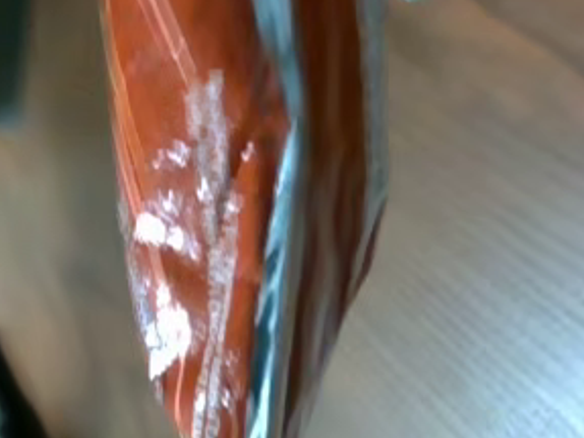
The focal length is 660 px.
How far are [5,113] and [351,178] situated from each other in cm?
40.3

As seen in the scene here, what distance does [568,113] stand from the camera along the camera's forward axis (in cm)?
15.1

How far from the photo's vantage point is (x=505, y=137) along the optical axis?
163 millimetres

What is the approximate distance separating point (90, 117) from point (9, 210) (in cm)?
18.2

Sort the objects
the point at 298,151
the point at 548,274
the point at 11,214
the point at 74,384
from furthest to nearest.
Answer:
the point at 11,214 > the point at 74,384 > the point at 548,274 > the point at 298,151

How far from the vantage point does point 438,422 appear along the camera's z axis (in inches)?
7.41

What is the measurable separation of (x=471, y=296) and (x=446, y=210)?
2.3cm

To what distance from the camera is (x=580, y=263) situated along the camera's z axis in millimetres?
153

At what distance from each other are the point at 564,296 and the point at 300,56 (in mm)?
111

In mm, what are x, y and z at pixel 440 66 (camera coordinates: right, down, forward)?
(37, -39, 175)

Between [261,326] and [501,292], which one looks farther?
[501,292]

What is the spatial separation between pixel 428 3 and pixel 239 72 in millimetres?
120

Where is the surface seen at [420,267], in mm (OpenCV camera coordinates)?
(35, 14, 187)

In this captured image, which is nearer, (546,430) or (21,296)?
(546,430)

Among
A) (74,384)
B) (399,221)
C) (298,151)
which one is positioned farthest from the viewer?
(74,384)

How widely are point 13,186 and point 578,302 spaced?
0.412m

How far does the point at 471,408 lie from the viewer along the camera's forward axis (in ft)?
0.588

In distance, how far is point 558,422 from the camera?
160mm

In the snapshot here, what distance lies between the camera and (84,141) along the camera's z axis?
1.162 ft

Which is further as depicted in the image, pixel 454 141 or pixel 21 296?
pixel 21 296

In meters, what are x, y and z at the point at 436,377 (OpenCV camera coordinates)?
(0.040, 0.044, 0.187)

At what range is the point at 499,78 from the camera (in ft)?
0.534

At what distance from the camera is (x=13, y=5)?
0.385 m
